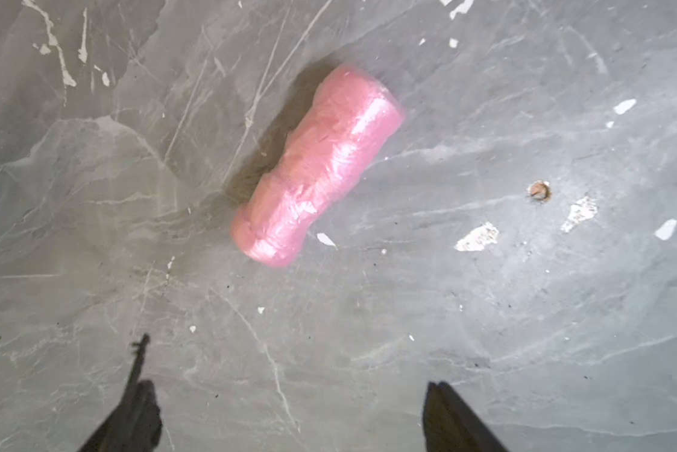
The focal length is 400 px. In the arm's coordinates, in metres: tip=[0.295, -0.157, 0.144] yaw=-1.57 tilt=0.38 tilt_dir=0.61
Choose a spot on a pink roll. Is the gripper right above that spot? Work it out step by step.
Pink roll: pixel (355, 115)
Spot straight below the gripper: (339, 230)
Gap right in the image ≈ 0.009 m
Gap up in the image ≈ 0.061 m
Image right, in the arm's axes = (cos(yaw), sin(yaw)) = (cos(-1.57), sin(-1.57)) = (0.001, -1.000)
Image up, in the arm's axes = (-sin(yaw), cos(yaw)) = (1.000, 0.001)
Move = gap right × image right + gap up × image up = 0.009 × (0.001, -1.000) + 0.061 × (1.000, 0.001) = (0.061, -0.009) m
New position = tip + move = (0.295, -0.157) + (0.061, -0.009) = (0.356, -0.166) m
Distance to move = √(0.061² + (-0.009)²) = 0.062 m
Lined up (within 0.02 m)? 0.062 ≥ 0.02, so no
